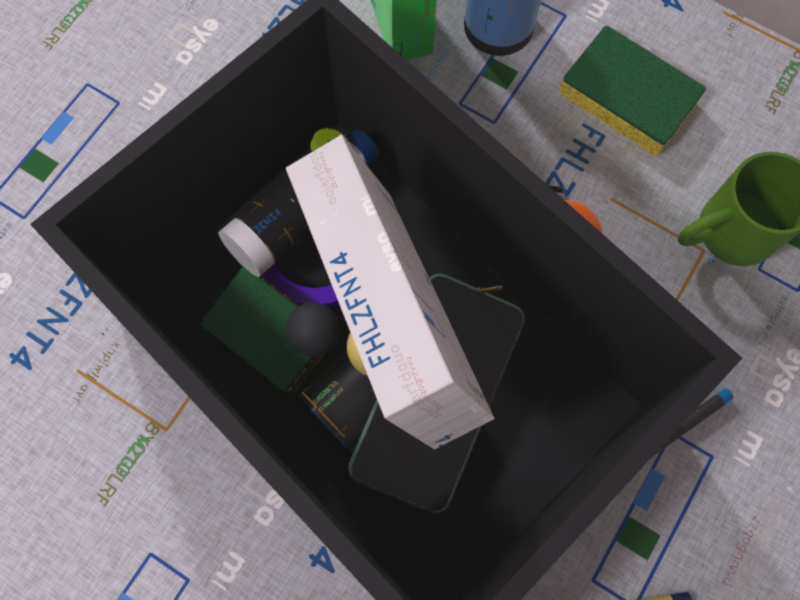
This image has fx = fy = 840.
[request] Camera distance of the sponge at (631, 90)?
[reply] 29.1 inches.
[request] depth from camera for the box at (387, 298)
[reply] 18.6 inches.
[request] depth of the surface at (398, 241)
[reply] 20.4 inches.
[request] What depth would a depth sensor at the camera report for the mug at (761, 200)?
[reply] 28.8 inches.
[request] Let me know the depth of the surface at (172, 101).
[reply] 30.1 inches.
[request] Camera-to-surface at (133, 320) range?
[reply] 20.7 inches.
